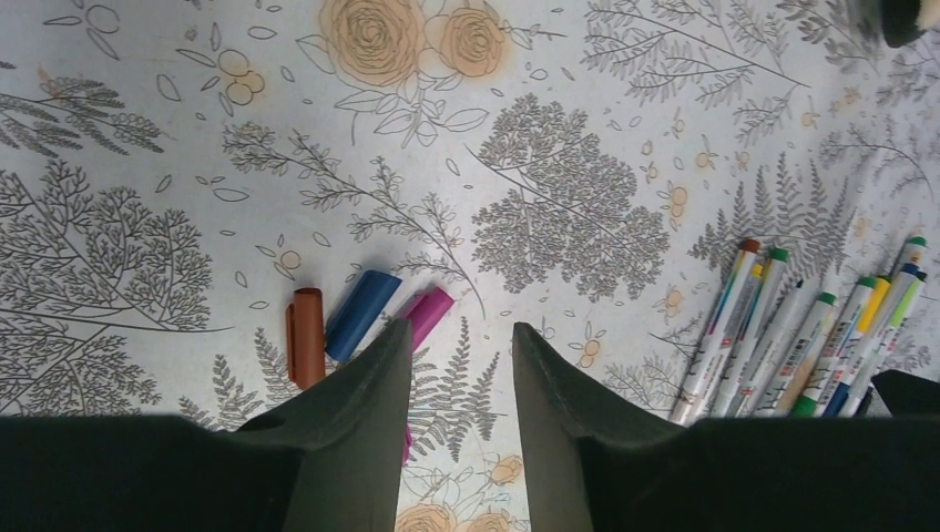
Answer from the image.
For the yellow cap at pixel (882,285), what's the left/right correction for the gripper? The lateral move that lines the hand up with the yellow cap at pixel (882,285) is 12.1 in right.
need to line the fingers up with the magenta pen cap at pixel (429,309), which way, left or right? In the photo, the magenta pen cap at pixel (429,309) is found to the left of the gripper.
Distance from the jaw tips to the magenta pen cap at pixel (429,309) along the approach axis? Projected onto the approach axis, the distance from the fingertips to the magenta pen cap at pixel (429,309) comes to 1.5 in.
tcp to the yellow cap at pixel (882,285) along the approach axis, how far The along-axis distance from the fingertips to the yellow cap at pixel (882,285) works out to 5.4 in.
